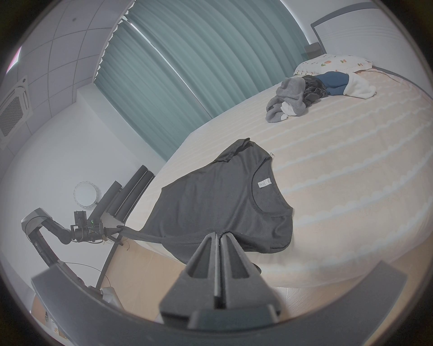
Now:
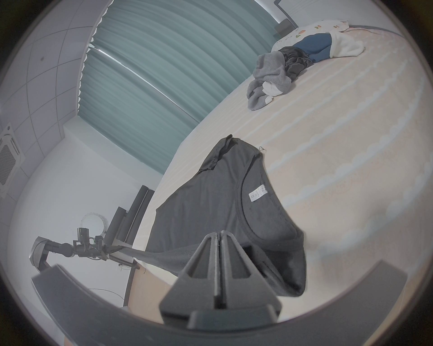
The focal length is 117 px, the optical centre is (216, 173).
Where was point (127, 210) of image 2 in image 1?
[123, 186]
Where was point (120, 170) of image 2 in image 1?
[124, 145]
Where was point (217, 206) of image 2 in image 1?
[230, 189]
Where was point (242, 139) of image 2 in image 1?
[258, 143]
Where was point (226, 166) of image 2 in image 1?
[241, 161]
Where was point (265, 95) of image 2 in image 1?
[282, 112]
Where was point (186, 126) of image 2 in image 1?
[200, 118]
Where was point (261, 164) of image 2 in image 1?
[270, 164]
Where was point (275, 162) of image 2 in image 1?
[280, 165]
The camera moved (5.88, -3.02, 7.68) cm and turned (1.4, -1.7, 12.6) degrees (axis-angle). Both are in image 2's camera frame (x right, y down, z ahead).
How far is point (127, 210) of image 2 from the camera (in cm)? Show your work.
Same point in image 1: (123, 186)
Lens distortion: too large to triangulate
Estimated depth ~ 190.5 cm
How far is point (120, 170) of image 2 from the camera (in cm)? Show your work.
Same point in image 1: (124, 145)
Lens distortion: too large to triangulate
Estimated depth ~ 203.9 cm
